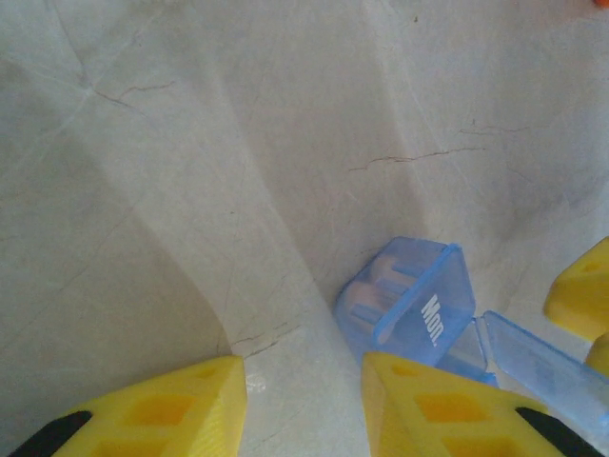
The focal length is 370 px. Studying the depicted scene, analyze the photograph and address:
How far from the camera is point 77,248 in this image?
6.9cm

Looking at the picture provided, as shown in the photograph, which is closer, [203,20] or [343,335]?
[203,20]

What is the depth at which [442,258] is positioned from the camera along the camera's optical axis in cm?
9.8

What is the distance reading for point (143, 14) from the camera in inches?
2.74

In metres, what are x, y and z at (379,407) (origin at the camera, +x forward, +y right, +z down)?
(0.074, 0.016, 0.035)

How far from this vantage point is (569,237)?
21.3 centimetres

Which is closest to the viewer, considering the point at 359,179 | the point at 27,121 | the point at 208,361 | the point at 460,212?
the point at 27,121

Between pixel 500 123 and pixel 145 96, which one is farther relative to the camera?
pixel 500 123

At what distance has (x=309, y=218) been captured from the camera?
0.100m

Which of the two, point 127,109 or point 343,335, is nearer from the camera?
point 127,109

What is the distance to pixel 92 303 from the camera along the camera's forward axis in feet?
0.235

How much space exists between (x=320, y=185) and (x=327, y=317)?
38 mm

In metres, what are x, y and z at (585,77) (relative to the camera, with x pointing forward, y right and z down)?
(0.193, 0.150, -0.079)

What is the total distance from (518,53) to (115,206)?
0.533 feet

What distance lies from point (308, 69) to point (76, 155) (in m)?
0.057

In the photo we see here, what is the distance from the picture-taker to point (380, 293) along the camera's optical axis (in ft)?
0.314

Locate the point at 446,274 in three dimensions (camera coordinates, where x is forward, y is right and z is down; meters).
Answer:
(0.099, 0.039, 0.012)

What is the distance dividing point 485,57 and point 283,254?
0.360 ft

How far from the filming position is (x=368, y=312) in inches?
3.66

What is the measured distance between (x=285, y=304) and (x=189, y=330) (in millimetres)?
26

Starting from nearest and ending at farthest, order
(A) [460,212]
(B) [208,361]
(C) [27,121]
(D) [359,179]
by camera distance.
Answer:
1. (C) [27,121]
2. (B) [208,361]
3. (D) [359,179]
4. (A) [460,212]

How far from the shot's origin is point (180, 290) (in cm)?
8.1

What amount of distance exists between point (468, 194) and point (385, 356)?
8.6cm
